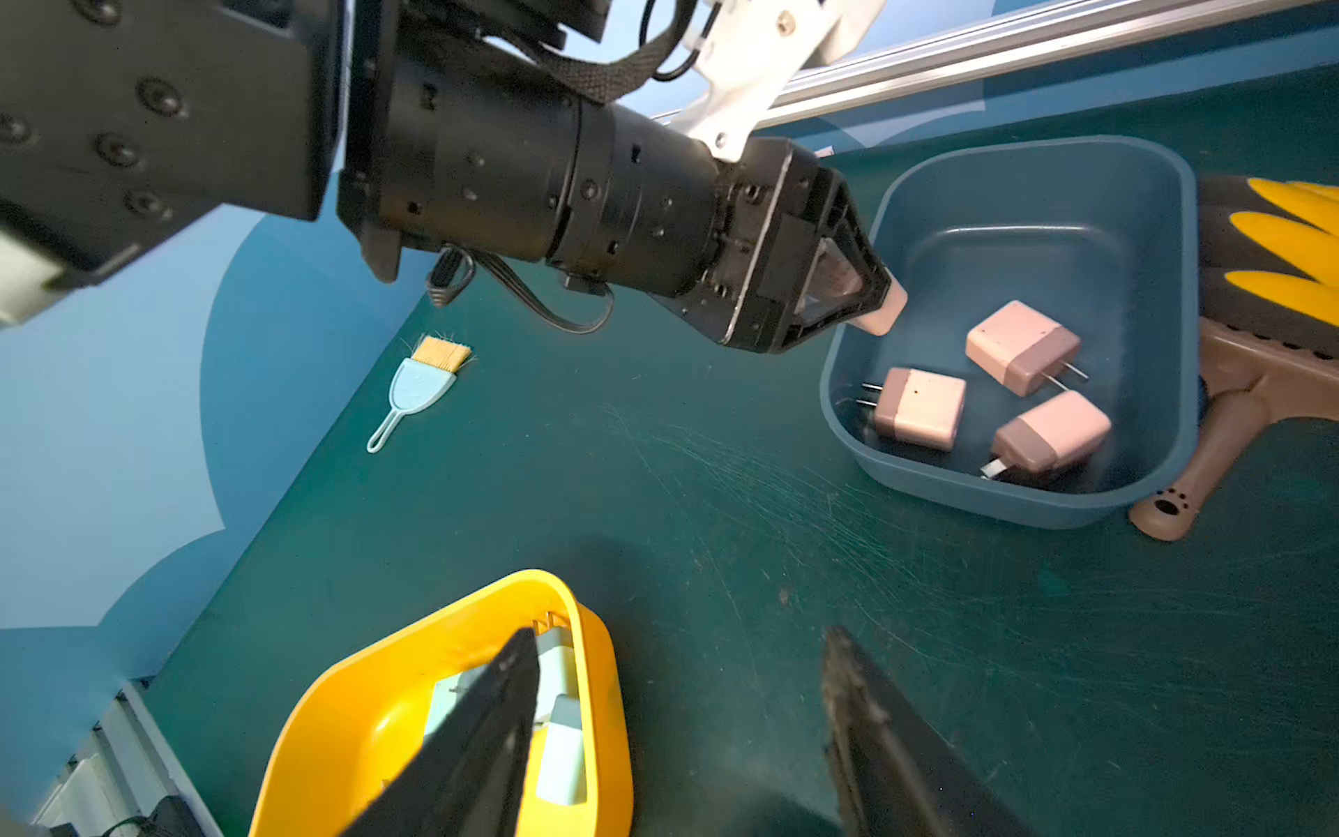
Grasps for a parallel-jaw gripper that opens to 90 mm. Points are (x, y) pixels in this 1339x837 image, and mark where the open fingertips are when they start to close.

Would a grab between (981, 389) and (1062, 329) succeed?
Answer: Yes

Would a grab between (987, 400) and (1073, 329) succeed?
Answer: Yes

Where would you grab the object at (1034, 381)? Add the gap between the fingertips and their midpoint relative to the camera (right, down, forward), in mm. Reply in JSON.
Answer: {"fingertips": [[970, 388], [1075, 329]], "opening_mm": 74, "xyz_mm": [235, -24, 311]}

